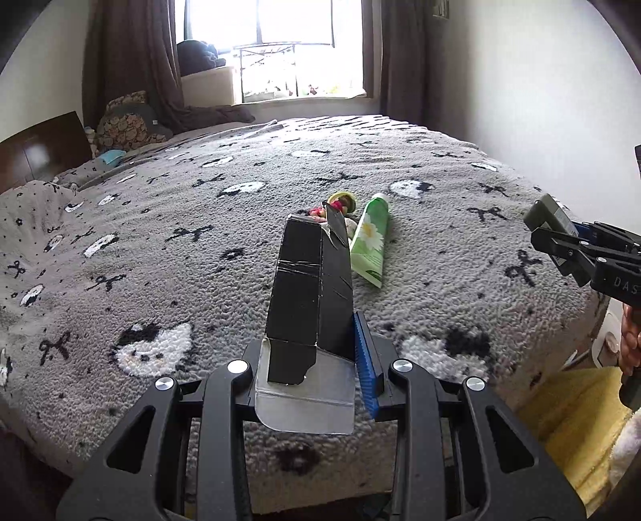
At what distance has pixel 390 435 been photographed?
0.133 m

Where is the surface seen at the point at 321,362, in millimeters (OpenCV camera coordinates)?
(0, 38, 85)

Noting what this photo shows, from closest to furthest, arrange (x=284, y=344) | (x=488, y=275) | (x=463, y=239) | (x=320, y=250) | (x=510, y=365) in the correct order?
(x=284, y=344)
(x=320, y=250)
(x=510, y=365)
(x=488, y=275)
(x=463, y=239)

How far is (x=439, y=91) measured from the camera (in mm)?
1402

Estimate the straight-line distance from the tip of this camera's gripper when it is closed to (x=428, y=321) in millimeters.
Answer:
111

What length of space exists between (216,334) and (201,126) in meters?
1.586

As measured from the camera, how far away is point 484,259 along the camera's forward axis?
0.250m

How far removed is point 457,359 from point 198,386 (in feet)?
0.596

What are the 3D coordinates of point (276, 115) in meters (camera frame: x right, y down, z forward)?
(-0.309, -0.978, 1.470)

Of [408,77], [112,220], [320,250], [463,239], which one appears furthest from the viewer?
[408,77]

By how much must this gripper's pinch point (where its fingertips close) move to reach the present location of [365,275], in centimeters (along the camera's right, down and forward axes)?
(4.2, -1.9, 9.7)

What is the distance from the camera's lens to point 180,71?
107.7 centimetres

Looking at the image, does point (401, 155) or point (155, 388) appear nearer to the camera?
point (155, 388)

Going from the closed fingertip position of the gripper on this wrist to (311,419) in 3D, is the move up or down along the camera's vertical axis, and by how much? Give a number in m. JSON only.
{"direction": "down", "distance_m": 0.018}

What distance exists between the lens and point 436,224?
1.042 ft

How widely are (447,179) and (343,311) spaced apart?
46.7 centimetres

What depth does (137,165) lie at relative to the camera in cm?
76.1

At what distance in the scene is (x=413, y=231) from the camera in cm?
30.7

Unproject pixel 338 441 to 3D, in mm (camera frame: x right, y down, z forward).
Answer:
(11, 122, 131)

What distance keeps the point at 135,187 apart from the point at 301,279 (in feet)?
2.330

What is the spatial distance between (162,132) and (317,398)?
1.733 meters

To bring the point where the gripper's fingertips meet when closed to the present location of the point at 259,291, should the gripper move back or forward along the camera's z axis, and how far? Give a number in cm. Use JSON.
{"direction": "forward", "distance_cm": 9.8}

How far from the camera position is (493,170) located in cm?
51.3

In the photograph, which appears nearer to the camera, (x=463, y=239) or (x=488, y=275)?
(x=488, y=275)

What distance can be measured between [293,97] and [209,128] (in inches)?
24.66

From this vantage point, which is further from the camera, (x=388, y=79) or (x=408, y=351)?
(x=388, y=79)

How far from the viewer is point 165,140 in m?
1.173
